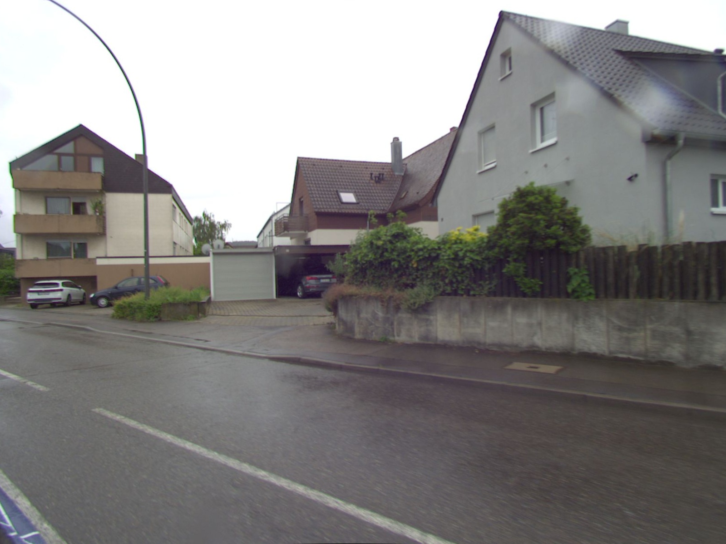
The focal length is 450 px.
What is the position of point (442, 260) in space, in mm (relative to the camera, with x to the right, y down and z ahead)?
(1514, -208, 8714)

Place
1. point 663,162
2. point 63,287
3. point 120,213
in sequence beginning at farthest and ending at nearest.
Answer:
point 120,213 → point 63,287 → point 663,162

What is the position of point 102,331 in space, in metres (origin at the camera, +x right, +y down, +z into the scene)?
(-7.72, 1.72, 13.25)

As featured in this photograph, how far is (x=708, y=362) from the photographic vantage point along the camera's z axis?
6.34 m

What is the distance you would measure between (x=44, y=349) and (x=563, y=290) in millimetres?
10608

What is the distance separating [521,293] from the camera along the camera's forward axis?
789 cm

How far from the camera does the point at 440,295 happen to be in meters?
8.78

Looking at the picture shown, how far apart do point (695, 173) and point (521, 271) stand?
5213 millimetres

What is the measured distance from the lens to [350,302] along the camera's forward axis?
33.0 ft

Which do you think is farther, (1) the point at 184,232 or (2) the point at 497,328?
(1) the point at 184,232

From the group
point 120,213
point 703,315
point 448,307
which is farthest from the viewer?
point 120,213

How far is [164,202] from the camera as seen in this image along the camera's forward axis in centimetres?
3052

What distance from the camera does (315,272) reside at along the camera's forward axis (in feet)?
69.8

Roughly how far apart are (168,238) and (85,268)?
207 inches

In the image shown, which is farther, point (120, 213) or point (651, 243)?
point (120, 213)

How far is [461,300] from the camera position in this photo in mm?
8533

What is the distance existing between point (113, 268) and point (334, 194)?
13.0 m

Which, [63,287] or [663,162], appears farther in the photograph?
[63,287]

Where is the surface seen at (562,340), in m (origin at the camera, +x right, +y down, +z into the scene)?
(3.25, 1.09, 7.48)

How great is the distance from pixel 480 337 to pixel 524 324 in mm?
808

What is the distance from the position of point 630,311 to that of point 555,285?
3.69 feet

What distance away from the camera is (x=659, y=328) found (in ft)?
21.9

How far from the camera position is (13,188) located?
91.7 ft
